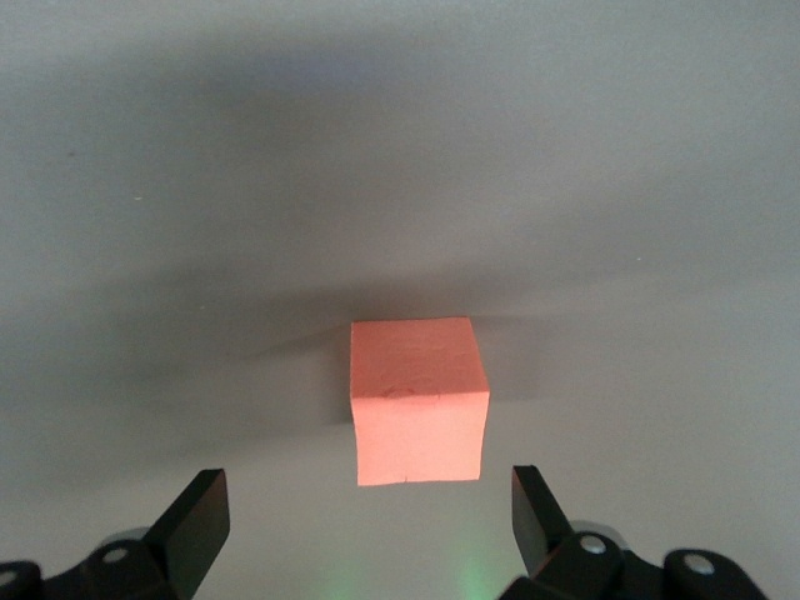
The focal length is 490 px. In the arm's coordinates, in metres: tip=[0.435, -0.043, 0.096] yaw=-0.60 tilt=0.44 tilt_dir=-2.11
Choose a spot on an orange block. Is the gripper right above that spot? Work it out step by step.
Orange block: at (418, 398)
Where the gripper would land: (373, 307)
Offset right in the picture ≈ 0.019 m
Offset up in the picture ≈ -0.011 m
Picture right, in the arm's axes = (cos(yaw), sin(yaw)) = (cos(-0.60), sin(-0.60)) = (0.825, -0.565)
Picture up, in the arm's axes = (-sin(yaw), cos(yaw)) = (0.565, 0.825)
Move = offset right × picture right + offset up × picture up = 0.019 × (0.825, -0.565) + (-0.011) × (0.565, 0.825) = (0.009, -0.020) m
Target = tip + move = (0.435, -0.043) + (0.009, -0.020) = (0.444, -0.063) m
Length of the move = √(0.009² + (-0.020)²) = 0.022 m
Lined up (within 0.02 m)? 0.022 ≥ 0.02, so no
